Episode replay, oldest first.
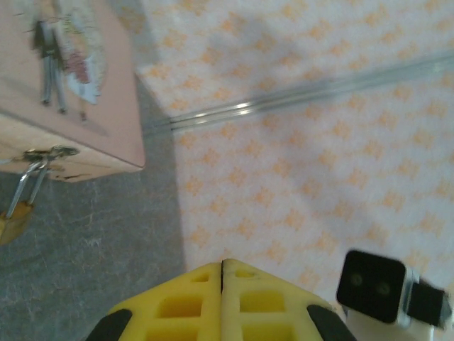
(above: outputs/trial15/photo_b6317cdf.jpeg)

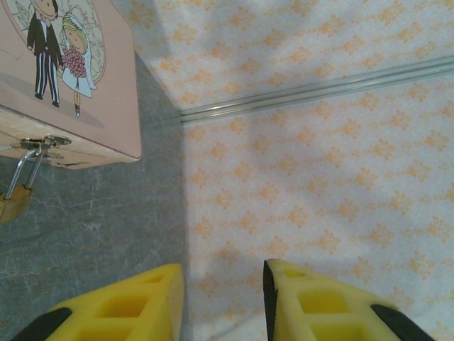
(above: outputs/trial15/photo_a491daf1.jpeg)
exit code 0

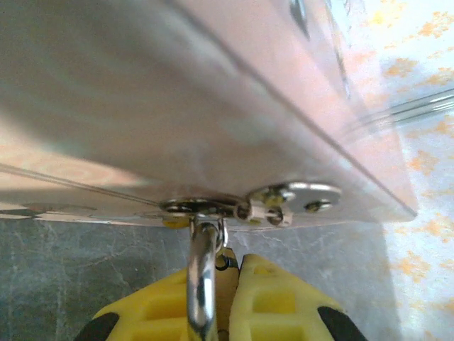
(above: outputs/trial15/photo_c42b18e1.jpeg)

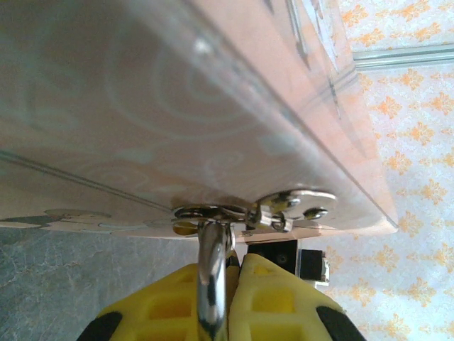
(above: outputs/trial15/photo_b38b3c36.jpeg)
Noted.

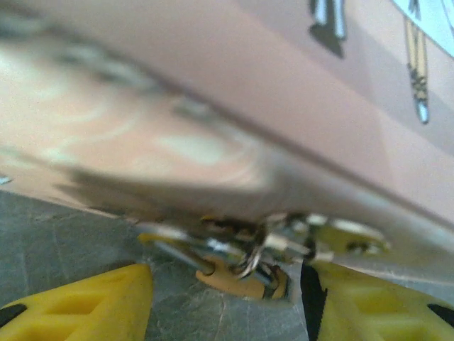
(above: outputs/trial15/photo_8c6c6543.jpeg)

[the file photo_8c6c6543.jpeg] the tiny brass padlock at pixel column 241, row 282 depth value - 91 millimetres
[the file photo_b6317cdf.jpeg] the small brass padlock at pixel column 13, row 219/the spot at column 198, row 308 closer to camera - the spot at column 198, row 308
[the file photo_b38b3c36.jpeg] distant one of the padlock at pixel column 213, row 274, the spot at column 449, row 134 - the spot at column 449, row 134
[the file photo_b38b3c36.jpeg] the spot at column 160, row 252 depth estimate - 345 millimetres
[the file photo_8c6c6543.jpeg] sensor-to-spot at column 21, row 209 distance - 84 millimetres
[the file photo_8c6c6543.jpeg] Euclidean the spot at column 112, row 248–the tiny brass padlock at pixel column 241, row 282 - 45 millimetres
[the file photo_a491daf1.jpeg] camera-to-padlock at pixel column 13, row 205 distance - 226 millimetres
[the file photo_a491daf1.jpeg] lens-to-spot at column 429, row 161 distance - 681 millimetres
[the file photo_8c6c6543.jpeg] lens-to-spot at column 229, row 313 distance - 112 millimetres
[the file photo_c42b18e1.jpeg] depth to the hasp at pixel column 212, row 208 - 71 millimetres
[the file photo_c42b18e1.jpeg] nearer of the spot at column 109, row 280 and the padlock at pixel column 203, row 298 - the padlock at pixel column 203, row 298
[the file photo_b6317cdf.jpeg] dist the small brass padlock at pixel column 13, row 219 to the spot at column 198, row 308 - 199 millimetres
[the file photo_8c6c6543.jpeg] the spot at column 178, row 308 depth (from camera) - 102 millimetres
